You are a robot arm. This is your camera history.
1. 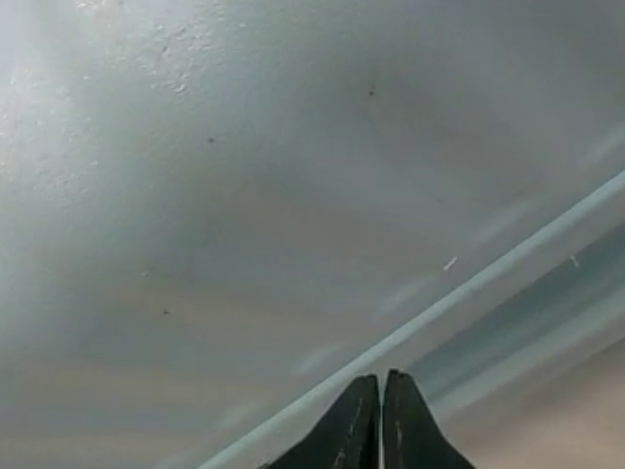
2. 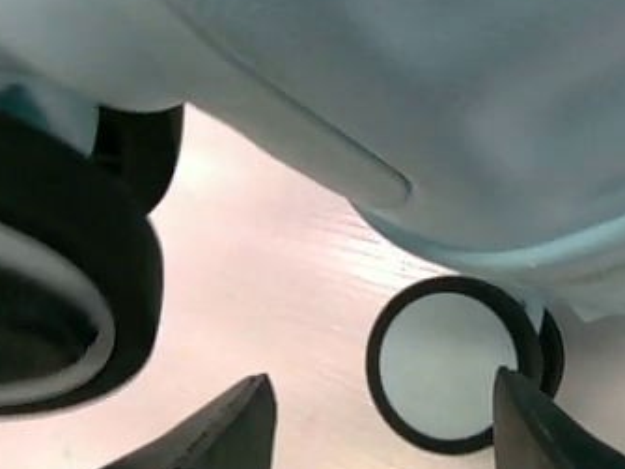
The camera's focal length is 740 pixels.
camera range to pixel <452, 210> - 107 mm
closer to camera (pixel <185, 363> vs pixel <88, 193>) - pixel <88, 193>
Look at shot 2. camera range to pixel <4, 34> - 86 mm
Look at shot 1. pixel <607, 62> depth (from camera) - 126 mm
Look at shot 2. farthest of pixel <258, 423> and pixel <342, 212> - pixel <342, 212>
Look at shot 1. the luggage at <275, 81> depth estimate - 125 mm
